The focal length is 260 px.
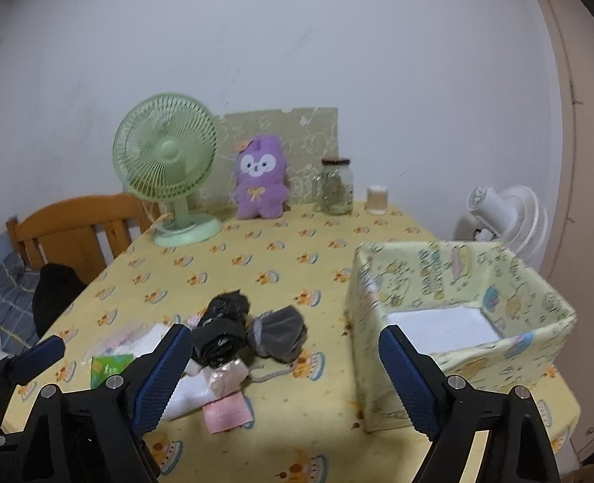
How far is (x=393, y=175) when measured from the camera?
0.730 meters

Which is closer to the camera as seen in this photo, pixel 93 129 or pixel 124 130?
pixel 124 130

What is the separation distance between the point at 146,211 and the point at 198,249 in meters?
0.335

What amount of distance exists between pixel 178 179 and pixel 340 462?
1.652ft

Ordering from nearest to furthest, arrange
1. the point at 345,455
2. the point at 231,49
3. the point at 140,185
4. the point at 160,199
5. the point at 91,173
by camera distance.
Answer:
the point at 345,455, the point at 140,185, the point at 160,199, the point at 231,49, the point at 91,173

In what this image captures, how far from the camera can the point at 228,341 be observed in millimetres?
190

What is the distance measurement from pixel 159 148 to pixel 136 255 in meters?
0.243

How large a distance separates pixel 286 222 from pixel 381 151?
35.8cm

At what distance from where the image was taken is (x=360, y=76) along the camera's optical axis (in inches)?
24.12

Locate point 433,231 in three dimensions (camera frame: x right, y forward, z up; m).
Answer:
(0.469, 0.807, 0.039)

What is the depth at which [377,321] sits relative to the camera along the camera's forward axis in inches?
6.26

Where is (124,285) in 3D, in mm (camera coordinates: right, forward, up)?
(-303, 382, -75)

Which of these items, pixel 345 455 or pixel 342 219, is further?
pixel 342 219

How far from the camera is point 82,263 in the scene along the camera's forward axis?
763 millimetres

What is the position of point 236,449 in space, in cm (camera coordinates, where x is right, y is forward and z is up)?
(-4.6, 15.3, -16.4)

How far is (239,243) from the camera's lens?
52.4 cm

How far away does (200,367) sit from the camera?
7.97 inches

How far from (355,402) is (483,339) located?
170 millimetres

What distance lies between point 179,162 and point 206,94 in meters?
0.319

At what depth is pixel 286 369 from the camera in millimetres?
235

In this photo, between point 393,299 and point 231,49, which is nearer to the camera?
point 393,299

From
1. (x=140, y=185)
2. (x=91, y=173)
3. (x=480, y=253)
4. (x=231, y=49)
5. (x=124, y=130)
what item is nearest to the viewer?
(x=480, y=253)

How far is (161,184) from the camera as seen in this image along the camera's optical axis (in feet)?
1.440
